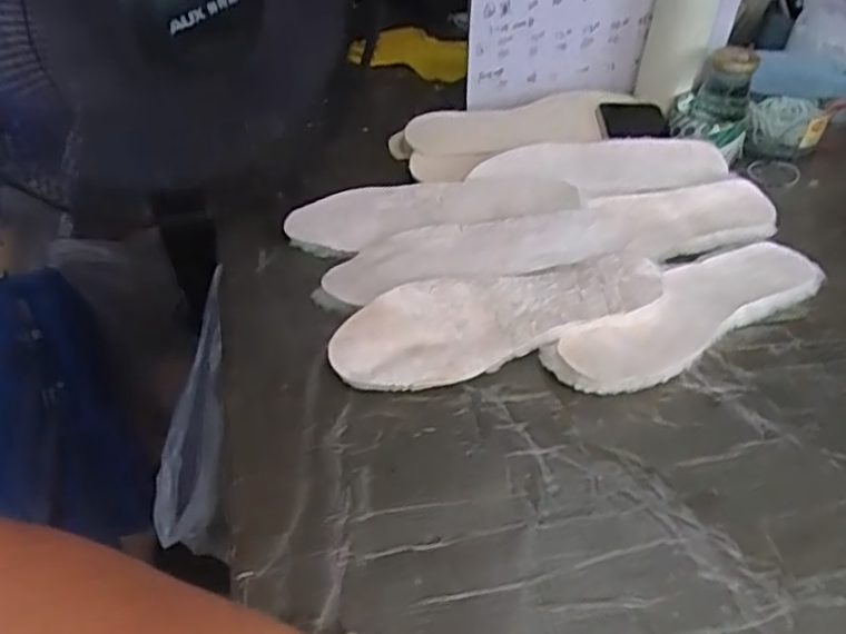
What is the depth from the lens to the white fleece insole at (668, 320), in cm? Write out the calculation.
Edges: (567, 385), (799, 252)
Actual span across the view ~ 22.7 cm
Span in the image = sqrt((799 - 567)**2 + (385 - 252)**2) = 267 px
Focal length ~ 750 px
Depth = focal length * actual span / span in the image = 750 * 22.7 / 267 = 63.8 cm
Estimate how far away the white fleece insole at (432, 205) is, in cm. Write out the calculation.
Edges: (288, 237), (566, 182)
Actual span across the view ~ 27.4 cm
Span in the image = sqrt((566 - 288)**2 + (237 - 182)**2) = 283 px
Depth = focal length * actual span / span in the image = 750 * 27.4 / 283 = 72.6 cm
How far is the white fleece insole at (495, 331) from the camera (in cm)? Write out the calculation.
Edges: (326, 352), (660, 291)
Actual span across the view ~ 27.9 cm
Span in the image = sqrt((660 - 326)**2 + (352 - 291)**2) = 340 px
Depth = focal length * actual span / span in the image = 750 * 27.9 / 340 = 61.5 cm
